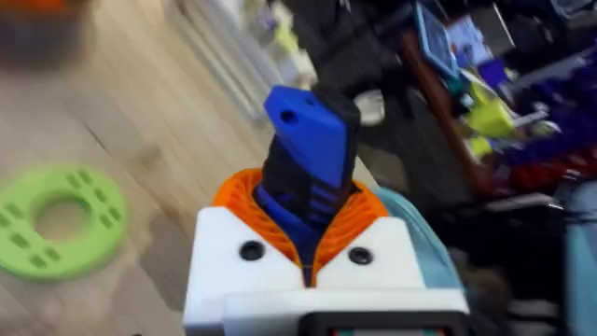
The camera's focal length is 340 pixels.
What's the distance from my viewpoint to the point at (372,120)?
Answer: The camera is 0.440 m from the point at (372,120).
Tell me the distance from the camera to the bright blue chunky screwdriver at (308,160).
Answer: The camera is 0.162 m from the bright blue chunky screwdriver at (308,160).
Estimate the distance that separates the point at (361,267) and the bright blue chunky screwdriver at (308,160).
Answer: ~0.057 m
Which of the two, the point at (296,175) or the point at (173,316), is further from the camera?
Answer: I'd go with the point at (173,316).
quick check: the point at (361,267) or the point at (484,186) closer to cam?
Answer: The point at (361,267) is closer.
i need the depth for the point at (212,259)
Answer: That's 0.137 m.
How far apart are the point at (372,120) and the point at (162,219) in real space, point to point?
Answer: ~0.274 m
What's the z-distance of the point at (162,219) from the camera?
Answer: 0.316 m or so.
